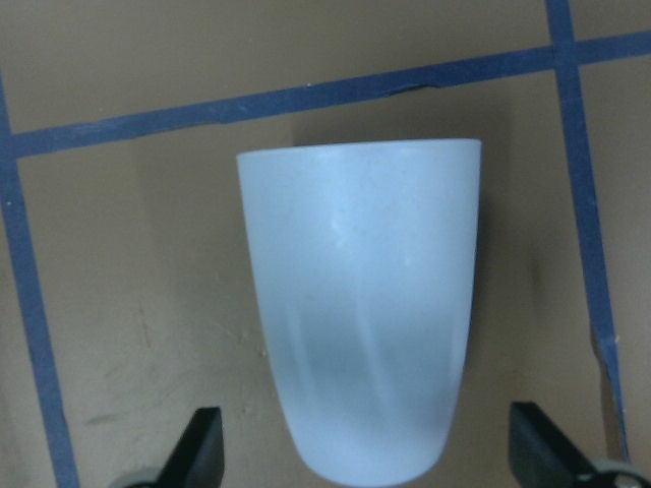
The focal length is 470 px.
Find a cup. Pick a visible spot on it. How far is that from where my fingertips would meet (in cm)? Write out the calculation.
Where the fingertips would meet: at (362, 414), depth ≈ 16.0 cm
Cup: at (362, 229), depth ≈ 12.7 cm
Ahead = object depth − fingertip depth = 12.7 − 16.0 = -3.3 cm
Right of the fingertips ≈ -0.2 cm
Down from the fingertips ≈ -6.2 cm
Distance = √(ahead² + right² + down²) = √((-3.3)² + (-0.2)² + (-6.2)²) = 7.0 cm
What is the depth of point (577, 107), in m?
0.20
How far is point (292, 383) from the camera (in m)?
0.15
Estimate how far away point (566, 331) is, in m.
0.20
